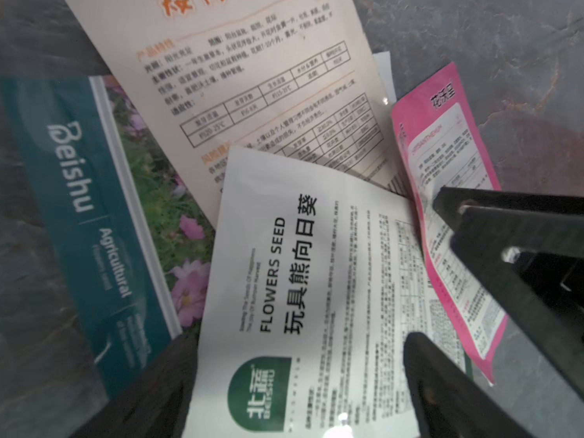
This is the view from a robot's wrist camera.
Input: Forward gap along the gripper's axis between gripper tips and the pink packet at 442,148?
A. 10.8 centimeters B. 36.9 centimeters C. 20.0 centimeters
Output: A. 10.8 centimeters
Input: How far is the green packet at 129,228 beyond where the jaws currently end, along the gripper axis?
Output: 1.6 centimeters.
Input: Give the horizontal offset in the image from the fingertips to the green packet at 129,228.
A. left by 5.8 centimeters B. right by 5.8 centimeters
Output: A. left by 5.8 centimeters
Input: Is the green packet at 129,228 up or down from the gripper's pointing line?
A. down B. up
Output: B. up
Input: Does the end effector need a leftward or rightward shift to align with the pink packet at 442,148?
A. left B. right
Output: B. right
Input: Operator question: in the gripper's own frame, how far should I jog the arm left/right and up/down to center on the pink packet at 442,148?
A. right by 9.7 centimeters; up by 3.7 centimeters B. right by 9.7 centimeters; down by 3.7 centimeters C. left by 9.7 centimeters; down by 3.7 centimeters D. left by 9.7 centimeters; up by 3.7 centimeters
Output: A. right by 9.7 centimeters; up by 3.7 centimeters
